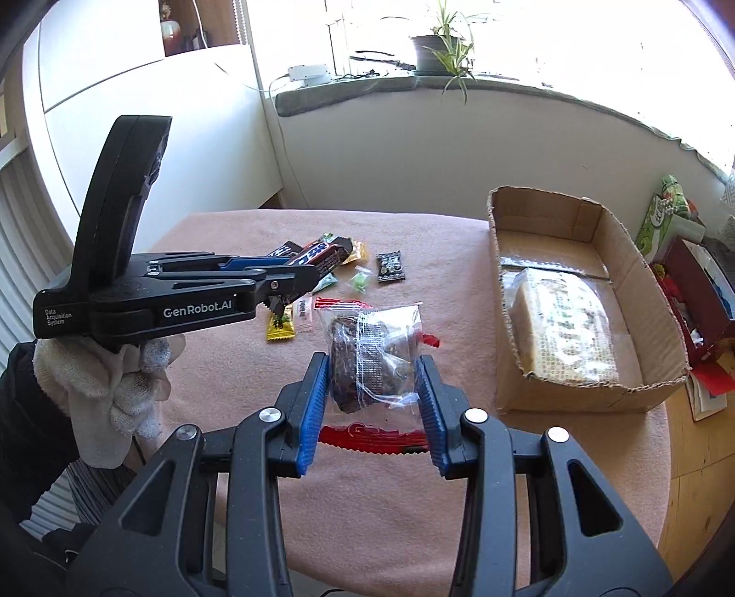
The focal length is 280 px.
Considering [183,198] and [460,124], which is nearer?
[183,198]

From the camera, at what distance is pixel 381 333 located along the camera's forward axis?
0.11 meters

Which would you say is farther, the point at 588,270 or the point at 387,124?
the point at 387,124

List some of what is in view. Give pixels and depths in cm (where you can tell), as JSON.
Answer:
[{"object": "clear packet", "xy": [375, 354]}, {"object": "cardboard box", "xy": [565, 400], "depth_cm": 13.8}]

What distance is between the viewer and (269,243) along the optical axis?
38.5cm

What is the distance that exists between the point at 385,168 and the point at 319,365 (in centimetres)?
72.8

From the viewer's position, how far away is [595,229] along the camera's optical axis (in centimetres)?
28.2

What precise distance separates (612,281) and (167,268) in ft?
1.39

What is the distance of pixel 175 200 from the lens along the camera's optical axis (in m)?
0.51

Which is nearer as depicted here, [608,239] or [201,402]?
[201,402]

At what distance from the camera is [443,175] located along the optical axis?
2.284 feet

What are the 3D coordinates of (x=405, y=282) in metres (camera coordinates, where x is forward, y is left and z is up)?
(0.293, -0.038, 0.007)

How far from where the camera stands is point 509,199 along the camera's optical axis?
309 millimetres

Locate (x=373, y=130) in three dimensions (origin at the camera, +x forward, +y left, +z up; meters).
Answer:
(0.665, -0.010, 0.421)

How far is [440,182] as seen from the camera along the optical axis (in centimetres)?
71.3

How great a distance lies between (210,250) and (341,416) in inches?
15.49

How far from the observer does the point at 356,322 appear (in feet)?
0.39

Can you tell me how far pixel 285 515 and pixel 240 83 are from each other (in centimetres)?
90.2
